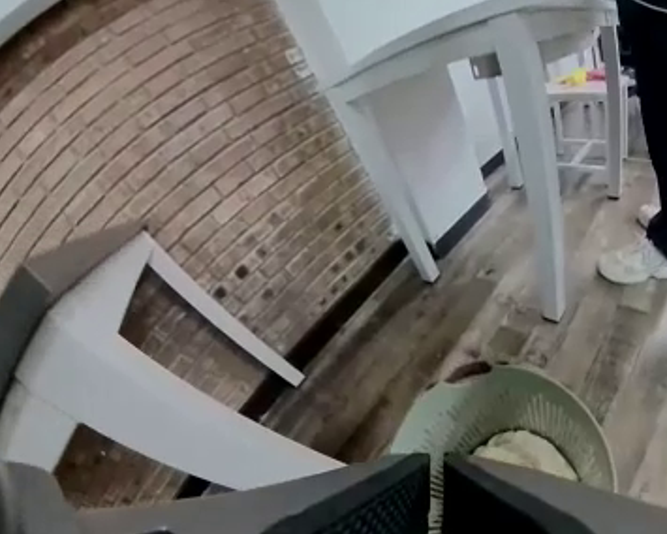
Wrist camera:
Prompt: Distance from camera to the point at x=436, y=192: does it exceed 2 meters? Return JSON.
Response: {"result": false}

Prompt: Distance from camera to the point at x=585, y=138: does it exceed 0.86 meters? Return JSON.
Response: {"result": true}

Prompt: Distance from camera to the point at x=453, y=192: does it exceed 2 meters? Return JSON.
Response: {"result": false}

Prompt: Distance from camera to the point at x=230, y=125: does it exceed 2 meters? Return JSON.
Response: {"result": false}

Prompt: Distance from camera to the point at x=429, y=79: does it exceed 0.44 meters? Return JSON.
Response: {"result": true}

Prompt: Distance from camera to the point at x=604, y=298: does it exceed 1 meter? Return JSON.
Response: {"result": false}

